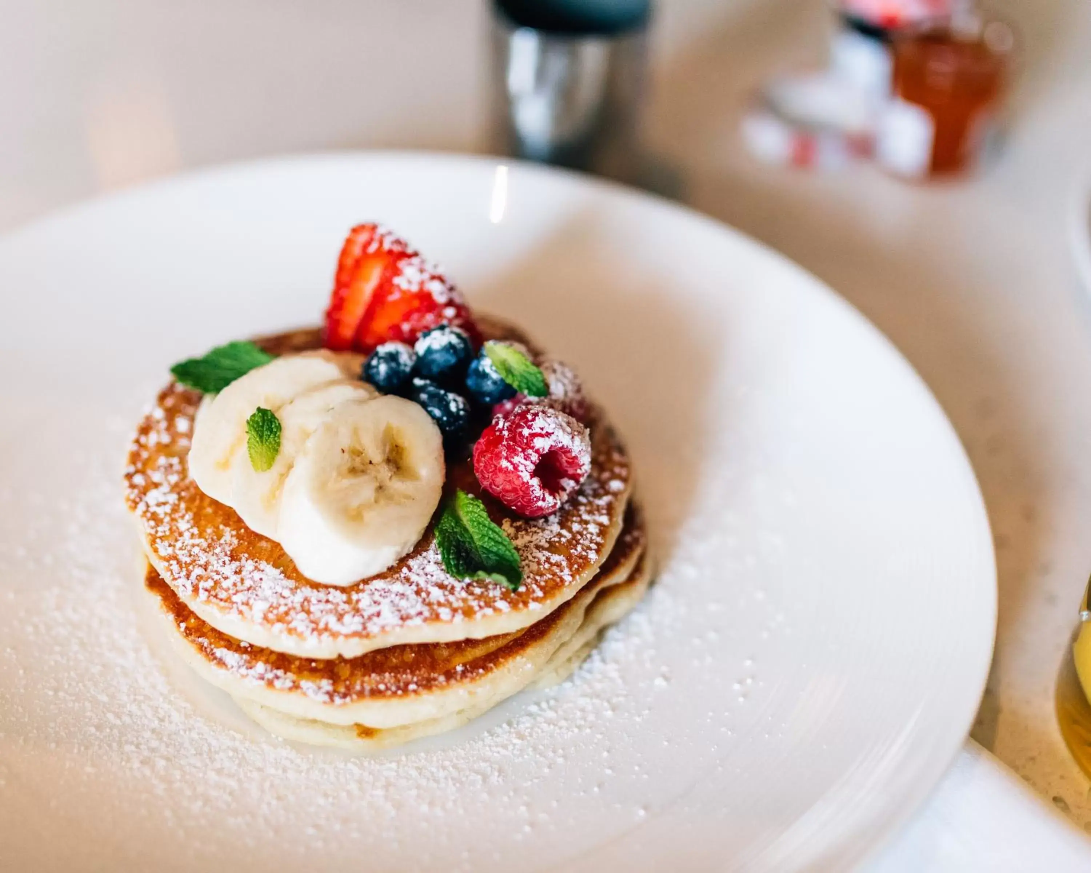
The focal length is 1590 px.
**Question:** how wide would u say the raspberry at pixel (532, 458) is
**Answer:** about 2 centimeters

**Question:** Determine the physical width of the banana slice at pixel (362, 489).
**Answer:** about 3 centimeters

**Question:** Does a 2 centimeters opening suffice to grasp the halved strawberry at pixel (388, 294) across its width?
**Answer:** nope

**Question:** Tell me: the halved strawberry at pixel (388, 294) or the small condiment jar at pixel (943, 97), which is nearer the camera?
**Answer:** the halved strawberry

**Question:** How far off is the banana slice at pixel (362, 489) from whoever took this picture?
**Answer:** about 31 centimeters

